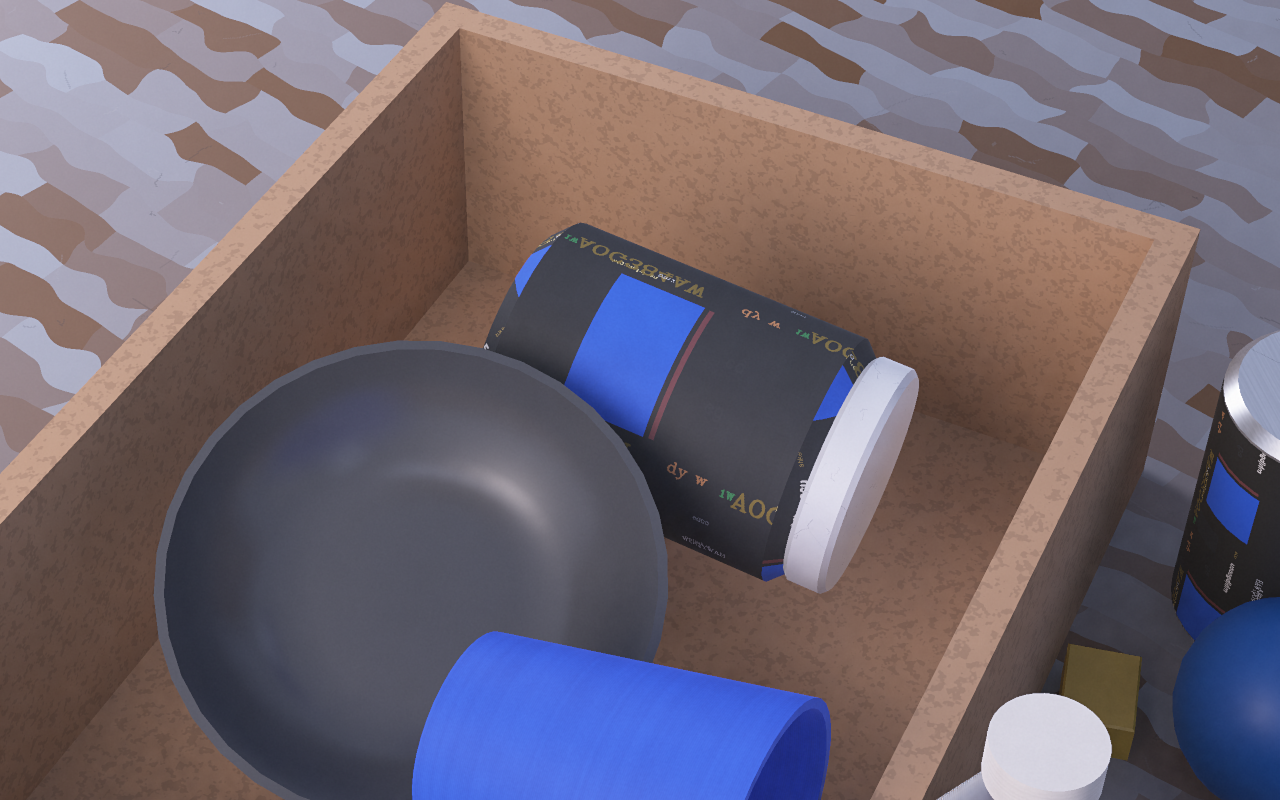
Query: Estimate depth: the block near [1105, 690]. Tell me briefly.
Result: Measured from the camera, the block near [1105, 690] is 82.3 cm away.
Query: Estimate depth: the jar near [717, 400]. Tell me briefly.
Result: Measured from the camera, the jar near [717, 400] is 75.5 cm away.
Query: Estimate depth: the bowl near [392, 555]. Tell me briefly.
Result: Measured from the camera, the bowl near [392, 555] is 75.7 cm away.
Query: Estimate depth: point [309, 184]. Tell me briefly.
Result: Measured from the camera, point [309, 184] is 84.8 cm away.
